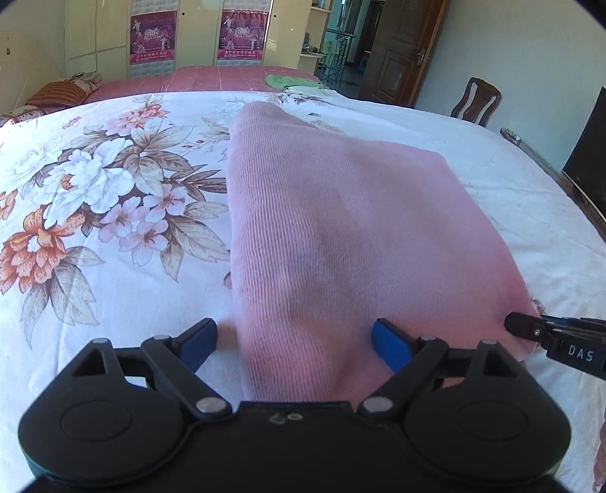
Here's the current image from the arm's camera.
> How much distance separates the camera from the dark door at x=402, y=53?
around 230.7 centimetres
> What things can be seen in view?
Gripper, pink garment, floral bedsheet, green cloth, posters, door, chair
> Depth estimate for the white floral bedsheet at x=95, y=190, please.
around 20.7 centimetres
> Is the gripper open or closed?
Open
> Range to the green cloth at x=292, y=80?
around 134.0 centimetres
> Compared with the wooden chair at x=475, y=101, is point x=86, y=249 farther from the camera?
no
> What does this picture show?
A black gripper with blue fingertips is held over a pink ribbed garment lying on a white floral bedsheet, with a room in the background.
